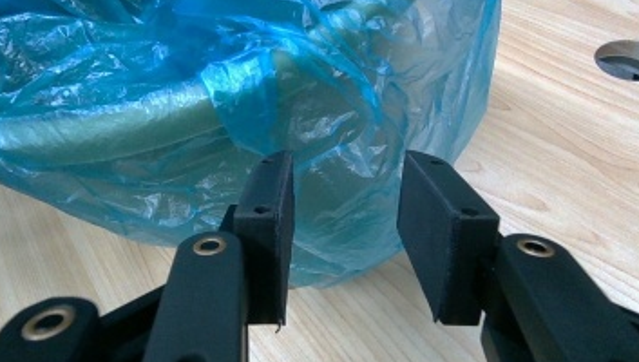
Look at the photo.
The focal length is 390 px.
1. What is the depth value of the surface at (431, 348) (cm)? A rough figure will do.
24 cm
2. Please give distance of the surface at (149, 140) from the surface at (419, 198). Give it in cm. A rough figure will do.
9 cm
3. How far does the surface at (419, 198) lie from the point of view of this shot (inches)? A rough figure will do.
4 in
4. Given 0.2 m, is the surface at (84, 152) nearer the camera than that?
yes
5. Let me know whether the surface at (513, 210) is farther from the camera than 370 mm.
no
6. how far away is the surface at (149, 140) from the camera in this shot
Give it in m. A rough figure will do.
0.13 m
